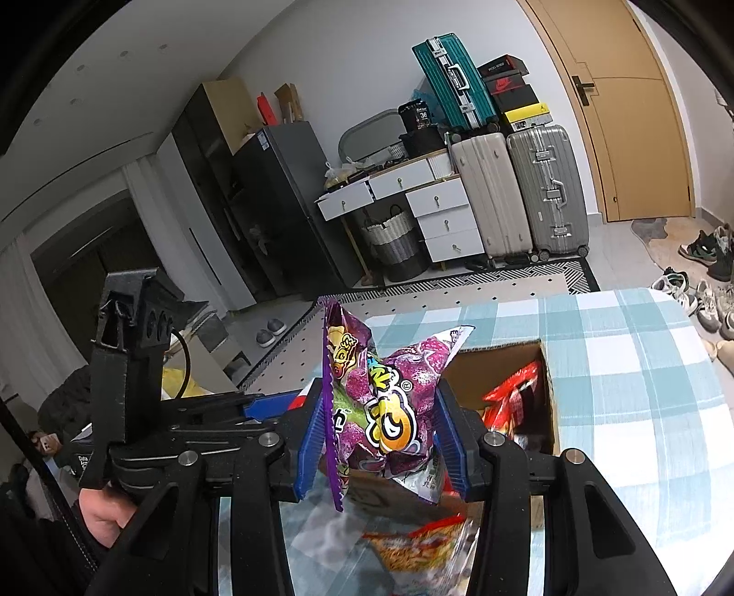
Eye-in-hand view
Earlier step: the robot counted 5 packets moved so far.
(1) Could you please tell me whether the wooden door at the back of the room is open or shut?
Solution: The wooden door is shut.
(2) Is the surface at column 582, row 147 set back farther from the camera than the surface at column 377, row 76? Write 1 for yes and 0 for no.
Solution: 0
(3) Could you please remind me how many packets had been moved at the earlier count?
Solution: 5 packets
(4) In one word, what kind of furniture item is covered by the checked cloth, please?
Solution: Table
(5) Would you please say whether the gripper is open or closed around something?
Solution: The gripper is closed around a shiny snack packet.
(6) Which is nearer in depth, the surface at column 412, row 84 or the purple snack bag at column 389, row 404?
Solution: the purple snack bag at column 389, row 404
